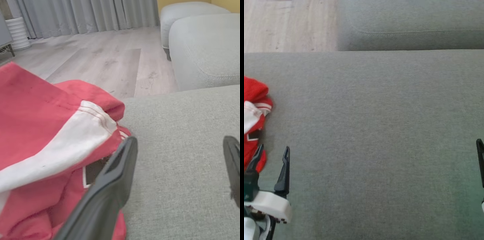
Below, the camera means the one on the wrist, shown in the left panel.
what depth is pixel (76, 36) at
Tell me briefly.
3476 millimetres from the camera.
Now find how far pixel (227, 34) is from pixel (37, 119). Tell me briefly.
Close to 813 millimetres.
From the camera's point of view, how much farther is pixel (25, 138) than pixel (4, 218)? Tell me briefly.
47 millimetres, approximately.
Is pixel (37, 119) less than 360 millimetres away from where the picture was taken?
Yes
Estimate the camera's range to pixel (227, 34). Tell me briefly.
Roughly 777 millimetres from the viewpoint.
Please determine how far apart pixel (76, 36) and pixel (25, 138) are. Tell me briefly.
Estimated: 3533 millimetres.
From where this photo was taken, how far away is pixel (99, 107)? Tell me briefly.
Depth: 223 millimetres.
